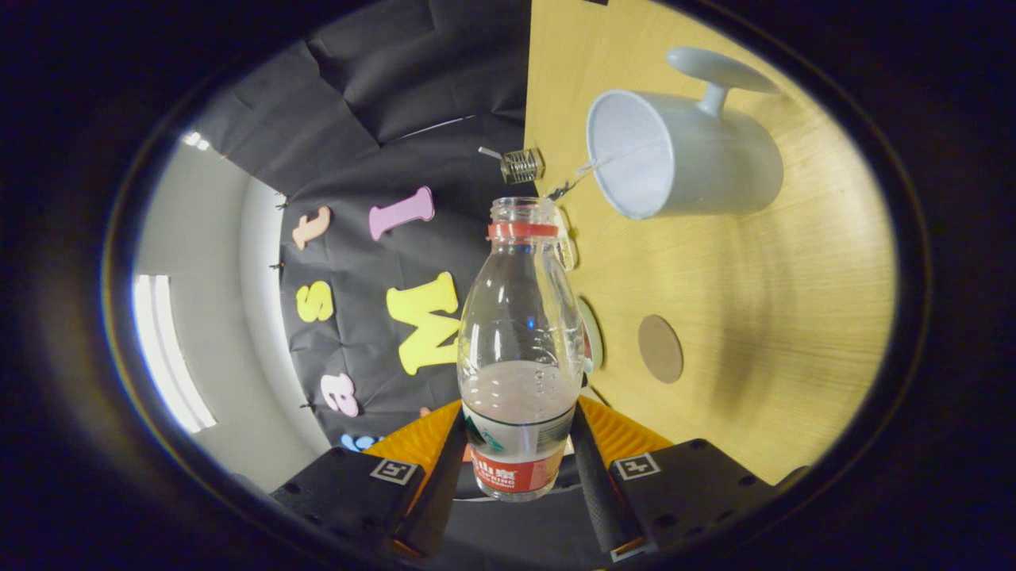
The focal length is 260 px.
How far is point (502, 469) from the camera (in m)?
0.106
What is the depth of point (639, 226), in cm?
29.3
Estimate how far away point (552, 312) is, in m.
0.101
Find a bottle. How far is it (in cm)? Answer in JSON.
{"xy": [520, 330], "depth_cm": 9.8}
